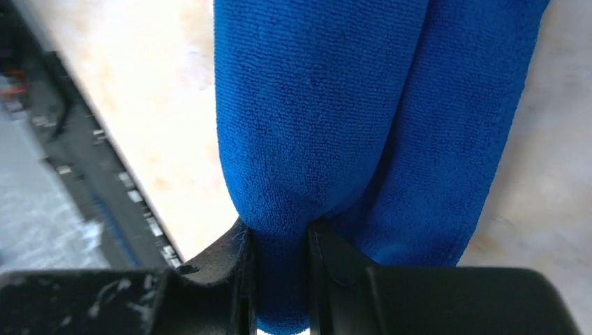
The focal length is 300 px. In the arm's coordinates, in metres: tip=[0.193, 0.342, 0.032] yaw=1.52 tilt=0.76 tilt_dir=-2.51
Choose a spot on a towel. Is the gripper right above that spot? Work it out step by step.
Towel: pixel (368, 87)
Where the gripper would land: (308, 197)
Error right in the picture ≈ 0.042 m
Error up in the picture ≈ 0.060 m
Picture right, in the arm's axes = (cos(yaw), sin(yaw)) = (cos(1.52), sin(1.52)) = (0.051, 0.999)
Picture up, in the arm's axes = (-sin(yaw), cos(yaw)) = (-0.999, 0.051)
Move = error right · picture right + error up · picture up = 0.042 · (0.051, 0.999) + 0.060 · (-0.999, 0.051) = (-0.058, 0.045) m
Goal = tip + move = (0.193, 0.342) + (-0.058, 0.045) = (0.135, 0.387) m
Length of the move = √((-0.058)² + 0.045²) = 0.073 m
Lined up (within 0.02 m)? 0.073 ≥ 0.02, so no
